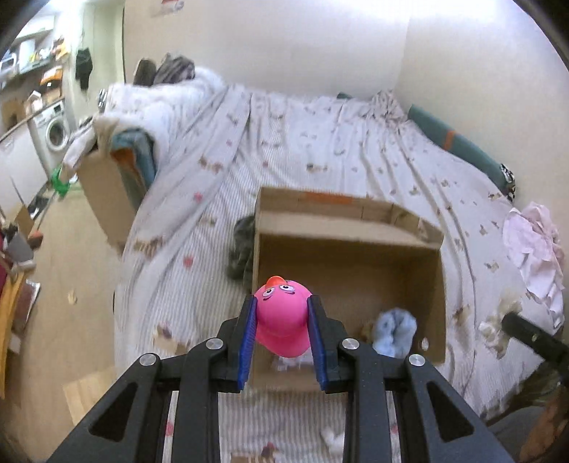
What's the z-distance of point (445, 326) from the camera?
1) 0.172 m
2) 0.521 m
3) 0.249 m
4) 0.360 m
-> 3) 0.249 m
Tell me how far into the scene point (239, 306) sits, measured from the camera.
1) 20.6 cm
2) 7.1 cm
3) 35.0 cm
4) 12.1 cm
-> 3) 35.0 cm
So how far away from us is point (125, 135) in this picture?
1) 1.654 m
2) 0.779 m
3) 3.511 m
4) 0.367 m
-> 4) 0.367 m
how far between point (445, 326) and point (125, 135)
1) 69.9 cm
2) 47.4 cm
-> 1) 69.9 cm
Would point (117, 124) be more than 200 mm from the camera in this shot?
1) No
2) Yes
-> 2) Yes
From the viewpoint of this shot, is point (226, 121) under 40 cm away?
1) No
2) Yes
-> 1) No
